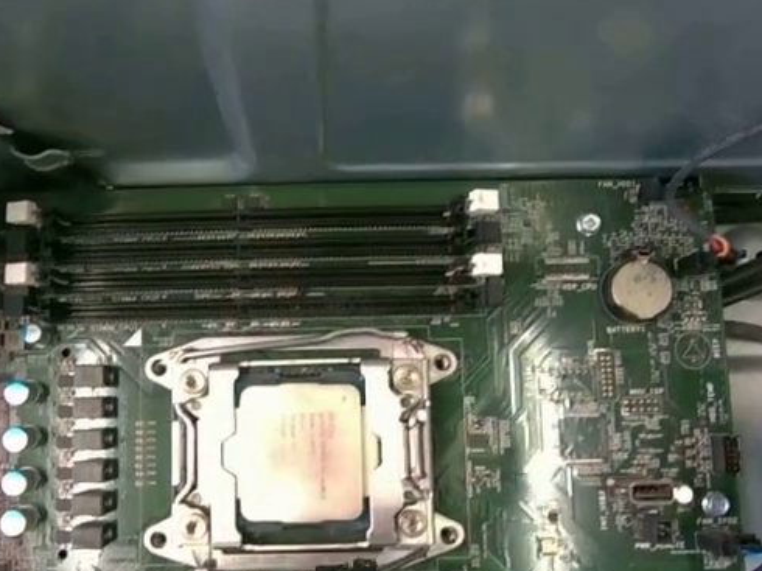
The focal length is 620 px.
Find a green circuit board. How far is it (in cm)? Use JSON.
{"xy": [565, 391], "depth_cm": 20.4}
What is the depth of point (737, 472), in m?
0.196
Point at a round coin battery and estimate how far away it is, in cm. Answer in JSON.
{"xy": [638, 290], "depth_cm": 20.1}
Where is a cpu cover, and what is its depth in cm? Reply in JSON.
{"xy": [403, 439], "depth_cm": 19.7}
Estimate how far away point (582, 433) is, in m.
0.203
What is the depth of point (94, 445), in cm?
19.7
